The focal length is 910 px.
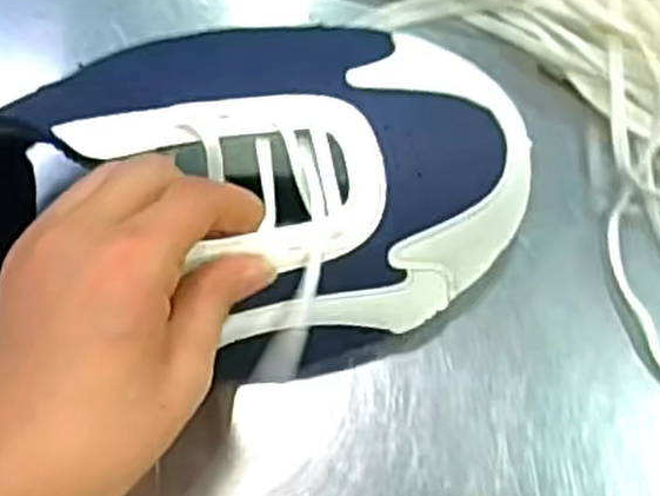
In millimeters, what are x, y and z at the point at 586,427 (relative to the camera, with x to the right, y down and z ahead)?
(104, 73, 401)

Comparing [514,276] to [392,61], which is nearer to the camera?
[392,61]

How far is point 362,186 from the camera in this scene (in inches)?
13.75

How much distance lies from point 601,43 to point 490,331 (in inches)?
5.66

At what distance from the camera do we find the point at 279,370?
34.8 cm

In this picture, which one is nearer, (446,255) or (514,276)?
(446,255)

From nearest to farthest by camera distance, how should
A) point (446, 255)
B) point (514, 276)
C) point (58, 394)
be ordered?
1. point (58, 394)
2. point (446, 255)
3. point (514, 276)

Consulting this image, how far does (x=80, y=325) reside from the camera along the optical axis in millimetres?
261

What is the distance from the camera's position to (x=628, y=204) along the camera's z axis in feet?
1.419

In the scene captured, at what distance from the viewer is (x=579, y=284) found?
42.0cm

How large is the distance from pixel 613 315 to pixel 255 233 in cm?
17.0

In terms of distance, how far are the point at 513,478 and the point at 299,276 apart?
0.129m

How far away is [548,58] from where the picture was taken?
44.3 centimetres

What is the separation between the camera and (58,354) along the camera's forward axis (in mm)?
262

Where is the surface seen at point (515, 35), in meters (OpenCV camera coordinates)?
(0.088, -0.101, 0.447)

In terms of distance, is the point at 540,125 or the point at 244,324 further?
the point at 540,125

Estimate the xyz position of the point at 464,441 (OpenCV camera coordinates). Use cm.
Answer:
(5.5, 8.0, 39.9)

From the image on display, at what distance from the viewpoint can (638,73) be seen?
431 millimetres

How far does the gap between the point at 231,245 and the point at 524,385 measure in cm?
15.1

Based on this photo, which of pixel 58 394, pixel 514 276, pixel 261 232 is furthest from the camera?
pixel 514 276

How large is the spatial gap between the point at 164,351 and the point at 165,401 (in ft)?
0.049

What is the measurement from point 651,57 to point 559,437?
174mm

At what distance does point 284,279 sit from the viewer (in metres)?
0.343
